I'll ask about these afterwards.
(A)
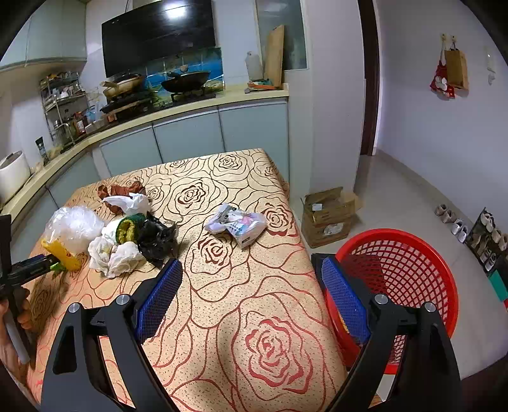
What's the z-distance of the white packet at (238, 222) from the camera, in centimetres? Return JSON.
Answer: {"value_cm": 22.9}
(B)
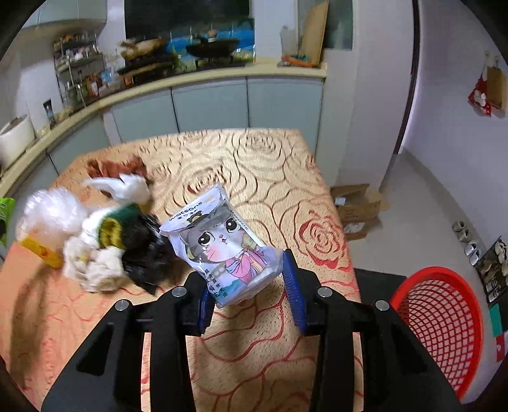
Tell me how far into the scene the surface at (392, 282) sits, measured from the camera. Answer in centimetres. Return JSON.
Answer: {"value_cm": 30.3}
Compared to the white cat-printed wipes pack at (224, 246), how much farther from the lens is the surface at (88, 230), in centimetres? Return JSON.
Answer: {"value_cm": 7.2}
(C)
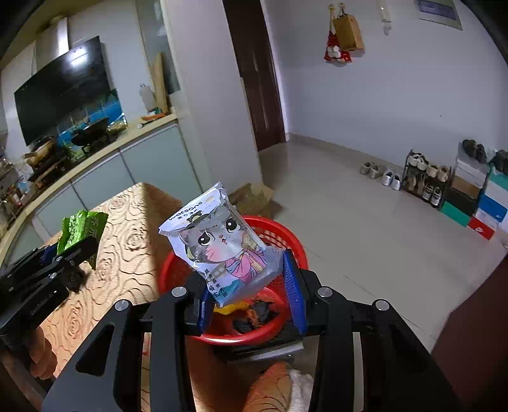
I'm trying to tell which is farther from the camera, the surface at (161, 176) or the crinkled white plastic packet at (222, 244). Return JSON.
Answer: {"value": "surface at (161, 176)"}
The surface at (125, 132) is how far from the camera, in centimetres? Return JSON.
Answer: {"value_cm": 104.7}
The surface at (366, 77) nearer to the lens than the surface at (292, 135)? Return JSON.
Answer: {"value": true}
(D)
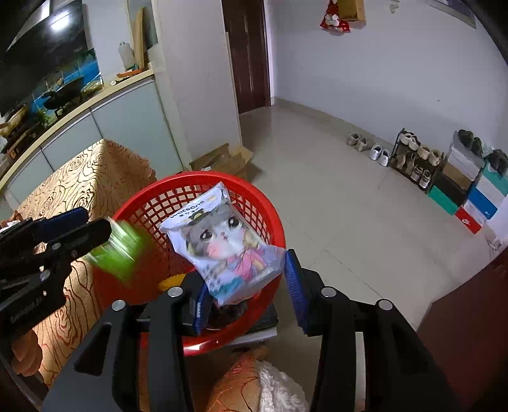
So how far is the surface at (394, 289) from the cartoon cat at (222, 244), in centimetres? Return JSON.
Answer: {"value_cm": 96.5}
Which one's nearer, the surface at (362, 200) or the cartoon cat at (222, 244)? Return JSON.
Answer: {"value": "cartoon cat at (222, 244)"}
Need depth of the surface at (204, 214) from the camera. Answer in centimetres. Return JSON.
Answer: {"value_cm": 10.2}
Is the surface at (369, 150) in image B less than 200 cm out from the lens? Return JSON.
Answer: {"value": true}
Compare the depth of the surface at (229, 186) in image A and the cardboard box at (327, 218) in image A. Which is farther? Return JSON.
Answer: {"value": "cardboard box at (327, 218) in image A"}
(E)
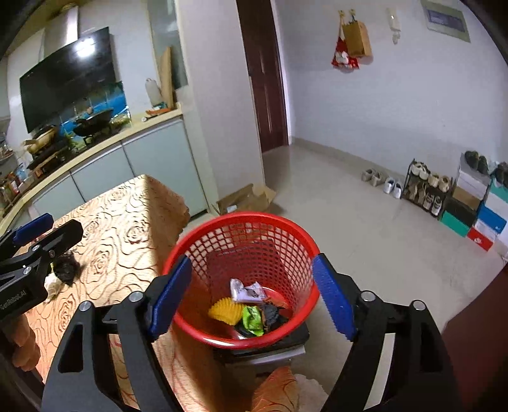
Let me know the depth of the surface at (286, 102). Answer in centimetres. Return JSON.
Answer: {"value_cm": 204.4}
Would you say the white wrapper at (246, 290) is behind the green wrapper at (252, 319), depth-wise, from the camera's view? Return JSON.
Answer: {"value": true}
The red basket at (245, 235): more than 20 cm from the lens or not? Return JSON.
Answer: {"value": true}
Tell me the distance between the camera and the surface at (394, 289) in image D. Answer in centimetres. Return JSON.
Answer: {"value_cm": 67.5}
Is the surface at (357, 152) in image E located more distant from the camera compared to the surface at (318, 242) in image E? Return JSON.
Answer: {"value": true}
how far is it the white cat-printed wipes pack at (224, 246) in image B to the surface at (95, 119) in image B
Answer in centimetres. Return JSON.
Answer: {"value_cm": 111.3}
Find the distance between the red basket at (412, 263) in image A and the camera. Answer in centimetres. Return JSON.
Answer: {"value_cm": 22.1}
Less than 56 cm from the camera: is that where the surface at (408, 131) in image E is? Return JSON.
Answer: {"value": false}
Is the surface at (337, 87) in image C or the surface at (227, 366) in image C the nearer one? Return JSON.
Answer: {"value": "surface at (227, 366) in image C"}
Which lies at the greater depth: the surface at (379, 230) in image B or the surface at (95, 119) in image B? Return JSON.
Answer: {"value": "surface at (379, 230) in image B"}
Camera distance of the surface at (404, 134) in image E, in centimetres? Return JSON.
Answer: {"value_cm": 115.4}
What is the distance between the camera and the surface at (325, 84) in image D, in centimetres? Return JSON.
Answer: {"value_cm": 147.1}
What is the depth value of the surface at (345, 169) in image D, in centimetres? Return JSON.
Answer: {"value_cm": 123.1}
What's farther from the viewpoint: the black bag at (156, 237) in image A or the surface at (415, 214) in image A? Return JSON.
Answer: {"value": "surface at (415, 214) in image A"}
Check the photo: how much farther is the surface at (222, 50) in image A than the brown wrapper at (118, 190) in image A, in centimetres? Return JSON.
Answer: {"value_cm": 80.3}
